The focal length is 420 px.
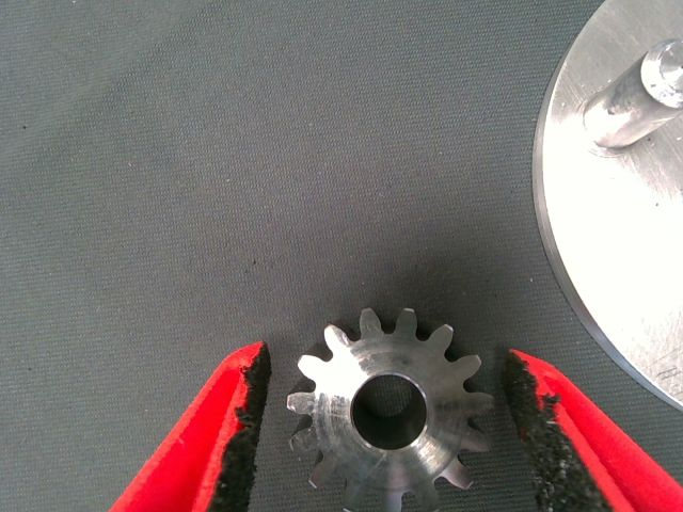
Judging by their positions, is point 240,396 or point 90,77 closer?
point 240,396

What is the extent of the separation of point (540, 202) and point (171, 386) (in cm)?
10.7

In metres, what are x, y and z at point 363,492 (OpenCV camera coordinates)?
(0.003, 0.045, 0.080)

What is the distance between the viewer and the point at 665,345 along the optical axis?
0.099m

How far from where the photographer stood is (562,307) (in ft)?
0.349

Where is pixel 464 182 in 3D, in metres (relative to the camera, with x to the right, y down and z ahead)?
(0.031, -0.021, 0.111)

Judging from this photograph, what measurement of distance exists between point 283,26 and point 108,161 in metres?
0.063

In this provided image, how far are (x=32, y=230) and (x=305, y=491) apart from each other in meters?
0.102

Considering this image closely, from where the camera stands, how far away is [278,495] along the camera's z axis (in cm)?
10.4

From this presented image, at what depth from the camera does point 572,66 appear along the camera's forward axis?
0.106m

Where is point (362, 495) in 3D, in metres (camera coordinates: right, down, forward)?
(0.003, 0.045, 0.080)

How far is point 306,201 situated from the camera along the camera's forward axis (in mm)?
112

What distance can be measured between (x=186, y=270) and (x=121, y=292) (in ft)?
0.062

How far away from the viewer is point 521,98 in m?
0.113

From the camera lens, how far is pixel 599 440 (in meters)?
0.068

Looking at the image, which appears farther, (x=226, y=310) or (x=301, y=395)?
(x=226, y=310)

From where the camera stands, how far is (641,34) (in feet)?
0.348

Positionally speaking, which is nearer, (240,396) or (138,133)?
(240,396)

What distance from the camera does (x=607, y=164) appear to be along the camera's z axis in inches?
4.06

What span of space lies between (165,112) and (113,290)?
0.169 ft

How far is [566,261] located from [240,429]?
0.084 metres
